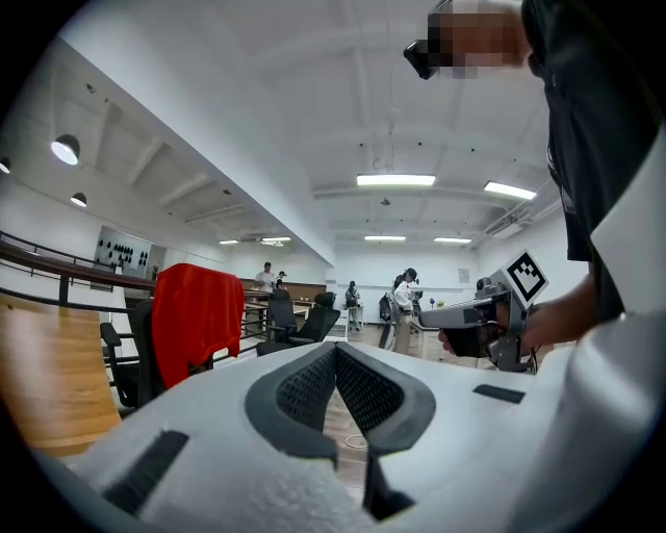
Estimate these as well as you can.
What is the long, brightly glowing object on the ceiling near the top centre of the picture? It is a rectangular ceiling light.
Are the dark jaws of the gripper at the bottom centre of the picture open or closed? Closed, with the tips together.
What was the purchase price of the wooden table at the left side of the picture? The price of the table cannot be determined from the photo.
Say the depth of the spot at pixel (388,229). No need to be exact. roughly 5.1m
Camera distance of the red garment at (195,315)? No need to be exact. roughly 0.4m
